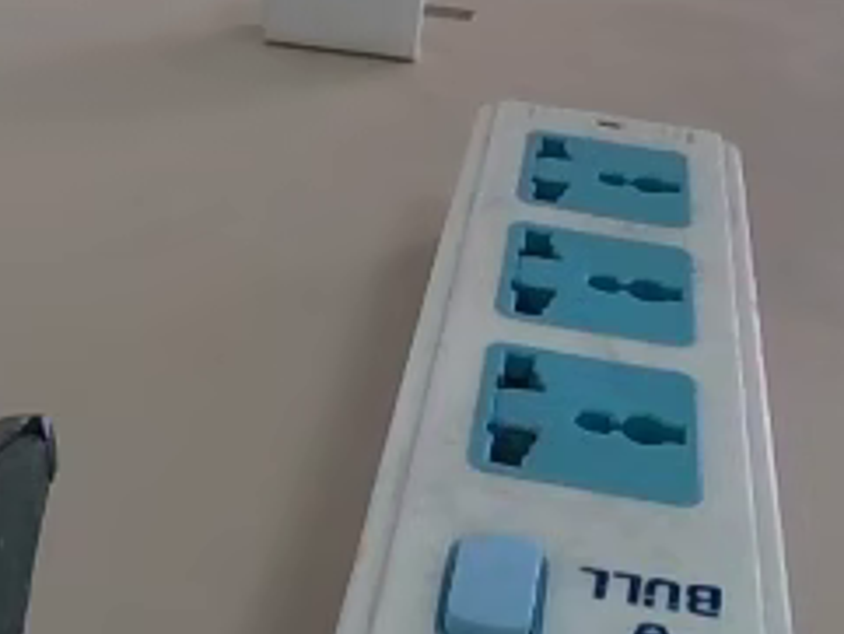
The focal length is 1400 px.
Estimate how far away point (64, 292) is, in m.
0.291
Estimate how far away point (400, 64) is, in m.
0.402
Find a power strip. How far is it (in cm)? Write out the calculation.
Position in the image: (576, 513)
Edge pixels: (369, 520), (779, 520)
Span in pixels = 779 - 369 = 410 px
Physical span ≈ 5.6 cm
Depth = focal length · physical span / span in pixels = 1400 · 5.6 / 410 = 19.1 cm
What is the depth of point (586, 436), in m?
0.202
